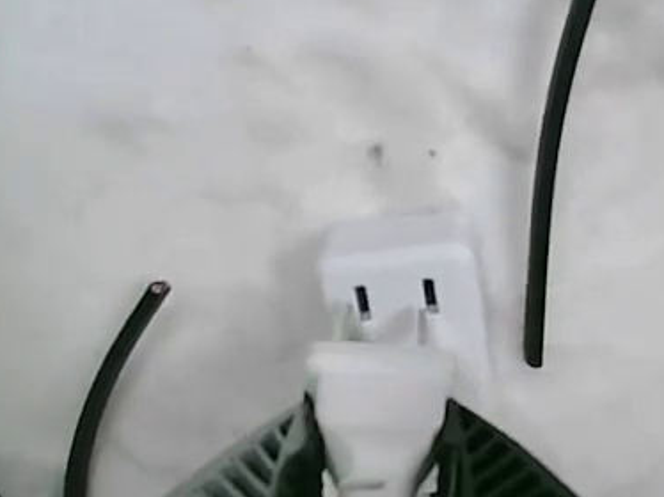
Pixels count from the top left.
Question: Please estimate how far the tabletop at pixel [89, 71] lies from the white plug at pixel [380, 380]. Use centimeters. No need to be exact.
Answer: approx. 9 centimeters

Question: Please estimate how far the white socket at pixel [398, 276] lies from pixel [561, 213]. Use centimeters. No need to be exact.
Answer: approx. 4 centimeters

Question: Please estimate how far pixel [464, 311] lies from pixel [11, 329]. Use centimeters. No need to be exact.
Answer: approx. 10 centimeters

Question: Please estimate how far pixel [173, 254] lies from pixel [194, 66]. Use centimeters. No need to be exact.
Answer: approx. 4 centimeters

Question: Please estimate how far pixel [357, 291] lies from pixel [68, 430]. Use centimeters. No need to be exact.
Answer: approx. 8 centimeters

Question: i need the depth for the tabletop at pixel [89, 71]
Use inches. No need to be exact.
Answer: approx. 6 inches

